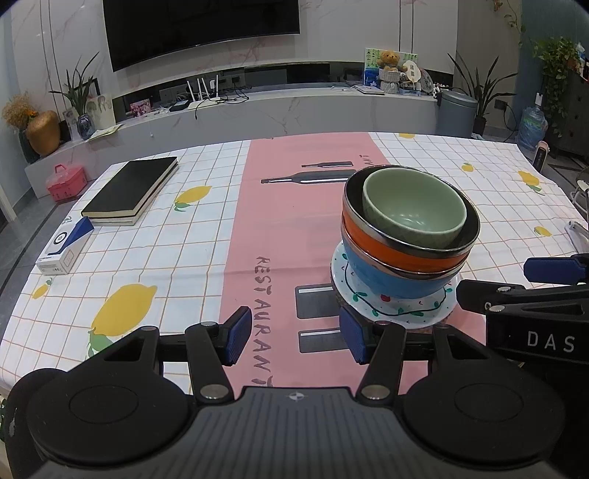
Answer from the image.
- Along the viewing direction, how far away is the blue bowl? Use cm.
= 21.1
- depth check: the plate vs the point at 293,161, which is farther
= point at 293,161
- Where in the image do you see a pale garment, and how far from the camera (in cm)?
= Not visible
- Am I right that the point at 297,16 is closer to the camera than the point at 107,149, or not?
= Yes
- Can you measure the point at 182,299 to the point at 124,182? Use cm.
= 34.7
